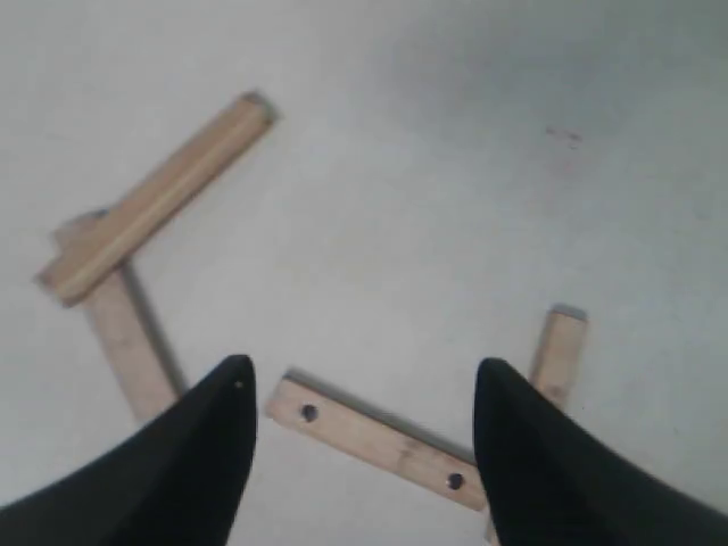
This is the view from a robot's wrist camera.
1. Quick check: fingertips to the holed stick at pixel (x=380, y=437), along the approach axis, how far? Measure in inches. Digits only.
3.8
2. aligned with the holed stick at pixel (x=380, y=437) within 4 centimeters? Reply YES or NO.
NO
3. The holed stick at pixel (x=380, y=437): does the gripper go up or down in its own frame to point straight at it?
down
